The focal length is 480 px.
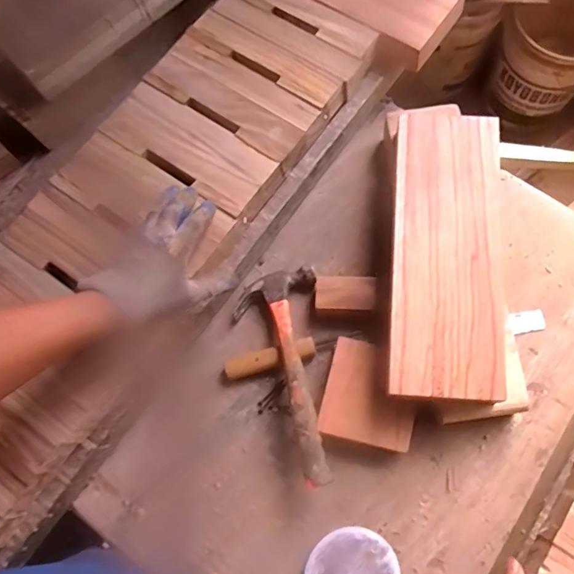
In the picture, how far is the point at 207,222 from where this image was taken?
627 mm

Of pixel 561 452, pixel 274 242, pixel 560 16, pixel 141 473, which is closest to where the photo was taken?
pixel 561 452

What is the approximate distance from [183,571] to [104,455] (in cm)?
18.1

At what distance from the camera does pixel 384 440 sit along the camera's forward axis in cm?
59.1

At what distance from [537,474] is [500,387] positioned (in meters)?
0.166

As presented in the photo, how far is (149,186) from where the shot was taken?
2.216 ft

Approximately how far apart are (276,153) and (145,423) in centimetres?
40.8

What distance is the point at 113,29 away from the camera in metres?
0.722

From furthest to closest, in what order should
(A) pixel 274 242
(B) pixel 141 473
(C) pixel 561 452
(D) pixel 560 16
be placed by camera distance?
(D) pixel 560 16 > (A) pixel 274 242 > (B) pixel 141 473 > (C) pixel 561 452

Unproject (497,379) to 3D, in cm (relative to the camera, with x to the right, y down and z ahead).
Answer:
(24.4, 10.7, 52.9)

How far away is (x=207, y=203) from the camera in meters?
0.641

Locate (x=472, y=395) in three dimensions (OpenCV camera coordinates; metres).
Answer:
(0.213, 0.125, 0.526)

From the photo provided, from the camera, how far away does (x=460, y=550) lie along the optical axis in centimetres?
58.0

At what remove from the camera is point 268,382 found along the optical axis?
2.182 ft

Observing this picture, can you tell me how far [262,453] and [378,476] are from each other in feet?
0.514

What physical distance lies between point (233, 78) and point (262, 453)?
20.63 inches

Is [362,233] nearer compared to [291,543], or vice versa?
[291,543]

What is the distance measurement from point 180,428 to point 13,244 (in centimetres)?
32.3

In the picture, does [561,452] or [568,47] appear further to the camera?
[568,47]

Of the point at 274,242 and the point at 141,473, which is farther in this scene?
the point at 274,242

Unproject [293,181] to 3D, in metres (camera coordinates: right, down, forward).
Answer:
(0.012, -0.150, 0.693)

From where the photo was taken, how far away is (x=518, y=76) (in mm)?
1231

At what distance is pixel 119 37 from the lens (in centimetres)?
74.4
